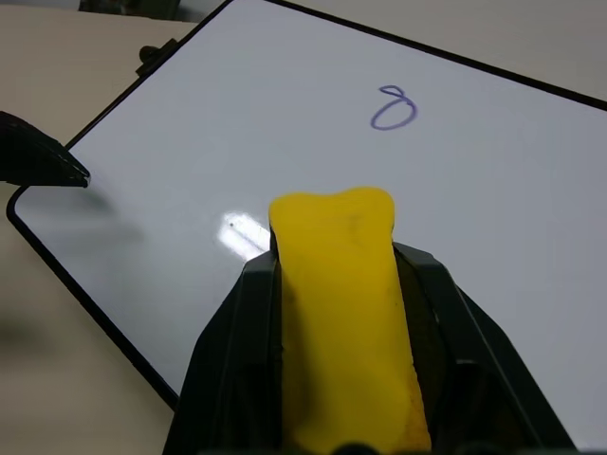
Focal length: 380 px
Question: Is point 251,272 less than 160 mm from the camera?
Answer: Yes

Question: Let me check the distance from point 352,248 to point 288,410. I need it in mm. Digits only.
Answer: 40

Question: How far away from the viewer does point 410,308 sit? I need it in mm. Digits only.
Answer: 83

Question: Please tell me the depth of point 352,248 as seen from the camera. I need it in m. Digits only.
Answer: 0.095

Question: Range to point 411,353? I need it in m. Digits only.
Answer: 0.082

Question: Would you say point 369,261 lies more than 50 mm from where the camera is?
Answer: Yes

